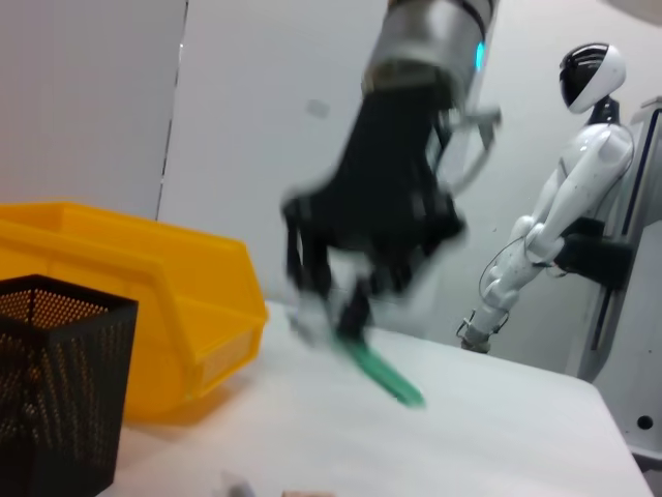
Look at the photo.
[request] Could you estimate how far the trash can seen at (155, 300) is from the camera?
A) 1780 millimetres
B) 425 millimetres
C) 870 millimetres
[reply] B)
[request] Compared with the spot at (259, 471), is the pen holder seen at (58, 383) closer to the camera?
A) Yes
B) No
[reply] A)
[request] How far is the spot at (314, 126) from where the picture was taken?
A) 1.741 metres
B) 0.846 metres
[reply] B)
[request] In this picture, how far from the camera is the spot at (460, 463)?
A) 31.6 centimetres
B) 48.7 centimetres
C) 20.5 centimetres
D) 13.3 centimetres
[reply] B)
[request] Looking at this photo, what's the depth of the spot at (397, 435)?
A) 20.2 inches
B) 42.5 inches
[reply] A)
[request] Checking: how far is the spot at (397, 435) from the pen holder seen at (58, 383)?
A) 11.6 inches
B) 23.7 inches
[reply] A)
